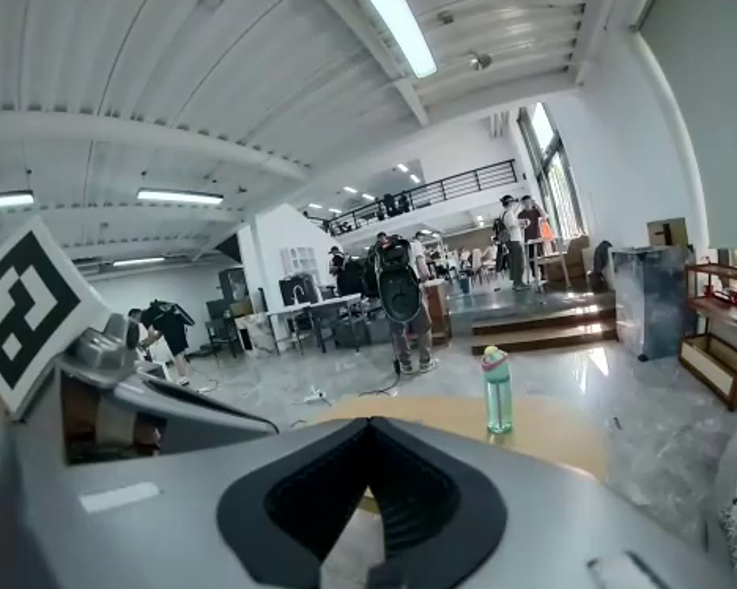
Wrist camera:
Report the depth value at the bottle at (495, 389).

It's 0.58 metres away.

Find the distance between pixel (340, 347) and the camera.

3.68 metres from the camera.

Can you tell me which is farther away, pixel (372, 350) or pixel (263, 136)?

I think pixel (372, 350).

What's the depth to pixel (216, 153)?

About 2.09 metres from the camera.

